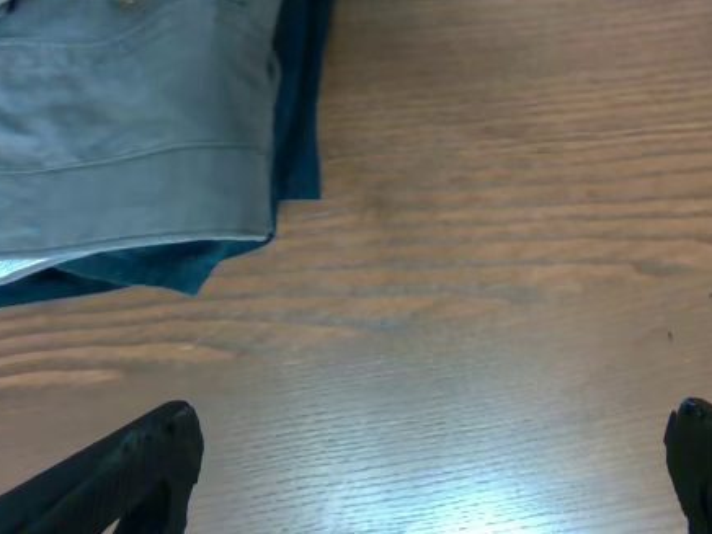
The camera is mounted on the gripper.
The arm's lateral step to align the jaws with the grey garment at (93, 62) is 5.5 inches left.
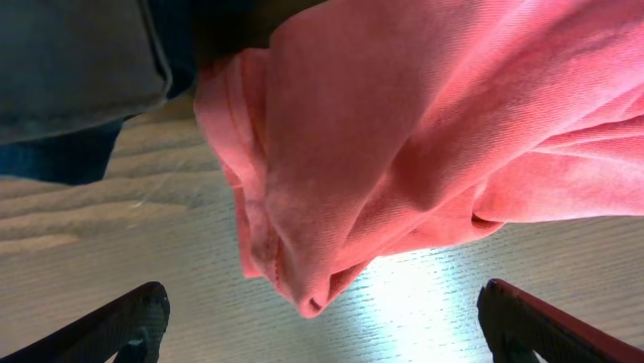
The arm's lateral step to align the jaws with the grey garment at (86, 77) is 1.5 inches left.
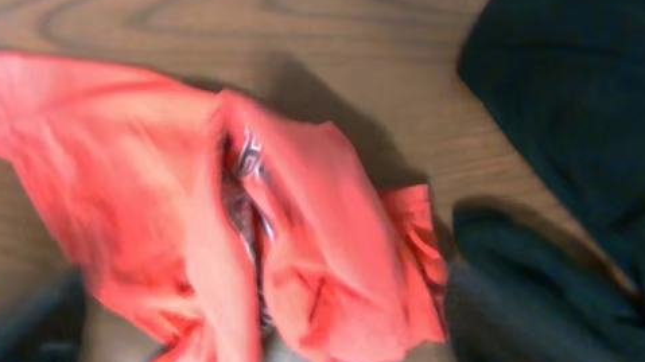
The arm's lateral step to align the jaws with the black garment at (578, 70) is 9.5 inches right.
